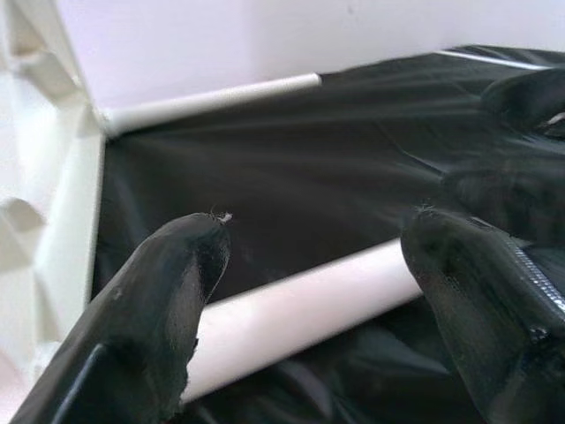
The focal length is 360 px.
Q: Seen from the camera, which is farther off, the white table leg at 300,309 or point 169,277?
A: the white table leg at 300,309
